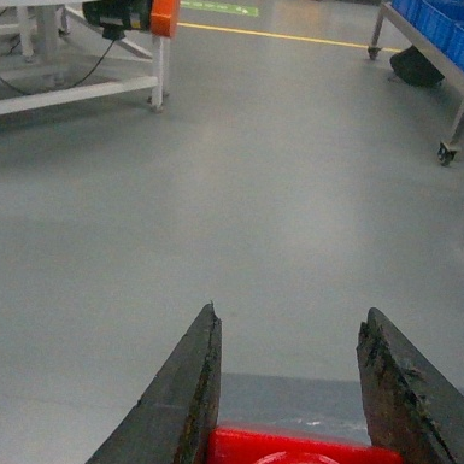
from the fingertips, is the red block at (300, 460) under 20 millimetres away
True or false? False
